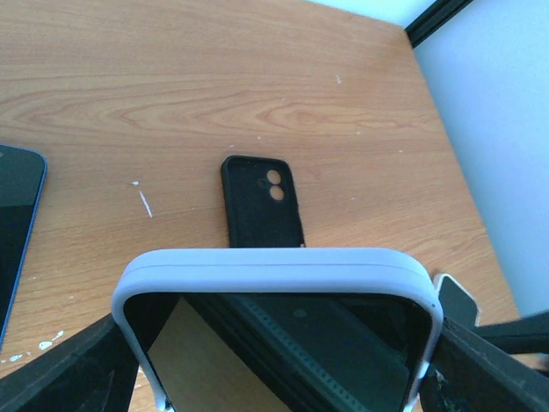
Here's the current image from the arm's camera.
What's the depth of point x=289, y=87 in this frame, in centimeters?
Close to 40.9 cm.

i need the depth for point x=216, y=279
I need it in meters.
Approximately 0.073 m.

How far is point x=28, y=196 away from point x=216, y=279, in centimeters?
They're about 22.3 cm apart.

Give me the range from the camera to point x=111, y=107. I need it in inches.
Close to 11.5 in.

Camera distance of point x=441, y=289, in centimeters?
It's about 41.2 cm away.

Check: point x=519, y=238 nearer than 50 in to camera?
yes

